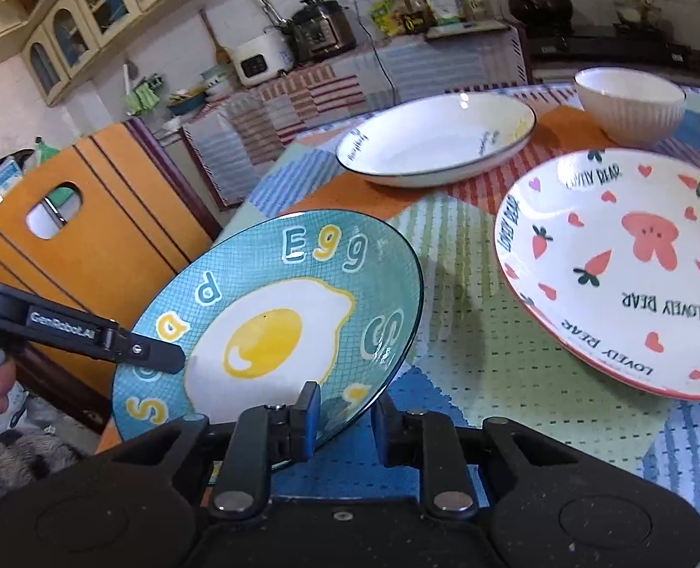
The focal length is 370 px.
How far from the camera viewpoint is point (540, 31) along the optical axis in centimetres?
99.1

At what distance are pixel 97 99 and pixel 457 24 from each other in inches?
86.40

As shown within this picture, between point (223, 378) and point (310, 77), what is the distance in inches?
50.27

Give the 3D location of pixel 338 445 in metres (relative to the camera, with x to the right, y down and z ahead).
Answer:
(-0.006, 0.081, 0.175)

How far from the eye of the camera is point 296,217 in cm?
25.2

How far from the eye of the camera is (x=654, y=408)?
0.124 meters

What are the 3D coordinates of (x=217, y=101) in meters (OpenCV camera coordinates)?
(-0.607, -0.857, 1.510)

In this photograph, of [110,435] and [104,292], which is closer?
[110,435]

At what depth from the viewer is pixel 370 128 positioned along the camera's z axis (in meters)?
0.417

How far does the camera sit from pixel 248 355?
0.682ft

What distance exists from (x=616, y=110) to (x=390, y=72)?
1.054 meters

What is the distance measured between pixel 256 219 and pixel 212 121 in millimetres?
1252

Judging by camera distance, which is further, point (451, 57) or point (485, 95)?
point (451, 57)

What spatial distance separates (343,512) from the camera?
53 millimetres

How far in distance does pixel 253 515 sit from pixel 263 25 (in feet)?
6.279

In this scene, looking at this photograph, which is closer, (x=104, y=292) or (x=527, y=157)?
(x=527, y=157)

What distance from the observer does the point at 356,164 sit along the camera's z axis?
0.372m

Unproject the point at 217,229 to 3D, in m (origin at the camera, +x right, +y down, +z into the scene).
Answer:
(-0.224, -0.094, 0.602)

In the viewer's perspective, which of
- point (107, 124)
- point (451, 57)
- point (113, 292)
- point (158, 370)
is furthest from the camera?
point (107, 124)

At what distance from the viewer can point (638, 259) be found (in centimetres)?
17.7

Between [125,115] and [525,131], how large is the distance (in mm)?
2442

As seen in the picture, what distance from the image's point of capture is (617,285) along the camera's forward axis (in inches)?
6.78

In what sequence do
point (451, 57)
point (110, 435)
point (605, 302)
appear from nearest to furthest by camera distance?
point (605, 302) → point (110, 435) → point (451, 57)
